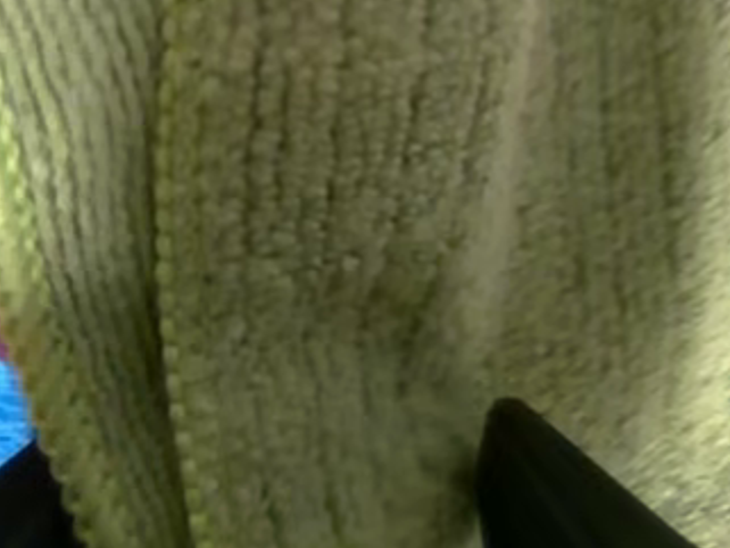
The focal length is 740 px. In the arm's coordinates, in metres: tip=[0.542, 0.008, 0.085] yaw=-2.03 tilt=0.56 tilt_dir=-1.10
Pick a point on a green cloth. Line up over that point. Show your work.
Green cloth: at (228, 101)
Spot straight below the gripper: (157, 300)
Error right in the picture ≈ -0.014 m (measured parallel to the ground, though from here the point appears right of the landing spot)
Error up in the picture ≈ 0.040 m
Picture right, in the arm's axes = (cos(yaw), sin(yaw)) = (cos(-2.03), sin(-2.03)) = (-0.443, -0.896)
Picture up, in the arm's axes = (-sin(yaw), cos(yaw)) = (0.896, -0.443)
Move = error right × picture right + error up × picture up = -0.014 × (-0.443, -0.896) + 0.040 × (0.896, -0.443) = (0.042, -0.005) m
Target = tip + move = (0.542, 0.008) + (0.042, -0.005) = (0.584, 0.003) m
Length of the move = √(0.042² + (-0.005)²) = 0.042 m
Lined up to begin with (within 0.02 m)? 0.042 ≥ 0.02, so no
